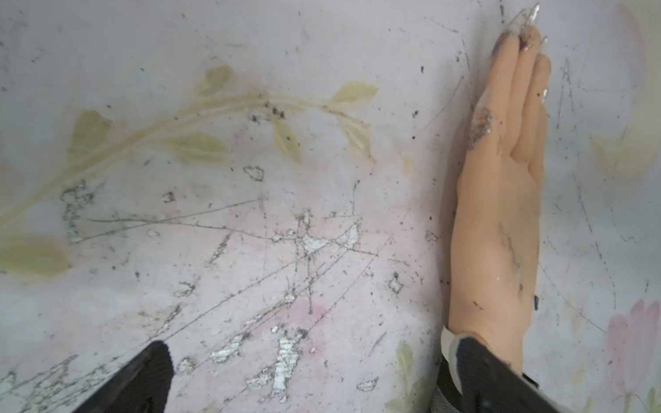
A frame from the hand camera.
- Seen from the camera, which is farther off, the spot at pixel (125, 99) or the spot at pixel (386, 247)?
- the spot at pixel (386, 247)
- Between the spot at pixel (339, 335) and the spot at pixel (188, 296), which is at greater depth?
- the spot at pixel (339, 335)
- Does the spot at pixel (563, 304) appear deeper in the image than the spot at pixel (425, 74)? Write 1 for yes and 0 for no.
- 1
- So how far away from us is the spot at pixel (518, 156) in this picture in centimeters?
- 19.4cm
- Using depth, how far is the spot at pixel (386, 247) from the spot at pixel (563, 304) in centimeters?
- 19.9cm
